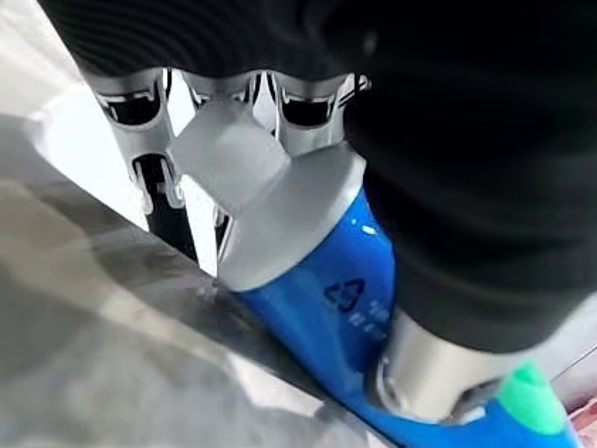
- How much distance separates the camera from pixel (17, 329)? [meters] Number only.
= 0.087
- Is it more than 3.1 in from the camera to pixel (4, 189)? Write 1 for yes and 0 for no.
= 1
